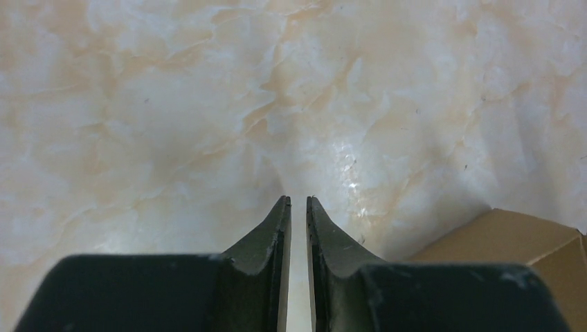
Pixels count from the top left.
Query: From this vantage point, how far off is point [59, 95]? I need it in centimeters.
Result: Close to 14 cm.
Query: What's the camera's distance to point [222, 164]? I need it in centimeters.
Result: Close to 16 cm.
Query: distance from camera to point [299, 179]? I need it in centimeters.
Result: That's 17 cm.
Query: Along the camera's viewing axis, how much farther is point [471, 213] than point [238, 135]? I need it in centimeters.
Result: Looks like 4 cm.
Query: What distance is there between point [227, 72] and point [222, 164]? I need it in centimeters.
Result: It's about 5 cm.
